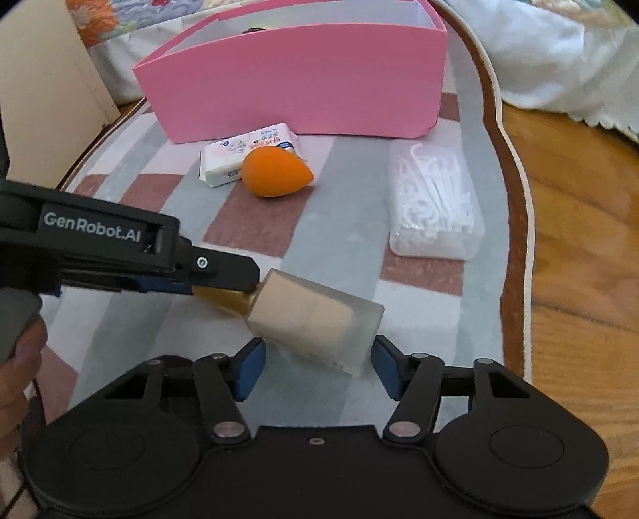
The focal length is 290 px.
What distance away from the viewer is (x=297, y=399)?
0.503ft

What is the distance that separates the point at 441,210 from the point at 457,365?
0.301ft

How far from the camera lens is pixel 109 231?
74 millimetres

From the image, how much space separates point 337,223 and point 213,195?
0.110 m

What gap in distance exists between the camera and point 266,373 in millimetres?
162

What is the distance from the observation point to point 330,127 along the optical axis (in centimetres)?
24.3

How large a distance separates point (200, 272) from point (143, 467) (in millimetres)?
89

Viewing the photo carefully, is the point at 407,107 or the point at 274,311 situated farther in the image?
the point at 407,107

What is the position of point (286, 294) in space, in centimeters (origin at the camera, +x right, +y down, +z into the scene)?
(-1.3, 0.7, 12.7)

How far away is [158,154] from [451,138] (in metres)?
0.311

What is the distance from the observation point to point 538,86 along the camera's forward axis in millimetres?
233

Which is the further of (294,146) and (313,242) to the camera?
(294,146)

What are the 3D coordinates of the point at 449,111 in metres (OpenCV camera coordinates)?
(0.146, -0.181, 0.265)

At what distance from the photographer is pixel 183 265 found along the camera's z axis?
10.9cm

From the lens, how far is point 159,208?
0.237 metres

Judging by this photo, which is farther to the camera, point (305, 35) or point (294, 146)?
point (294, 146)

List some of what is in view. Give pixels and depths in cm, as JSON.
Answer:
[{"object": "pink storage box", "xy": [295, 80], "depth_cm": 20.2}, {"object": "tissue pack", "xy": [226, 155], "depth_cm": 22.6}, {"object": "foundation bottle", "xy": [315, 323], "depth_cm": 12.2}, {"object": "orange makeup sponge", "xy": [276, 171], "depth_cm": 20.0}]

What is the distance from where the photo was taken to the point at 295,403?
0.153 m
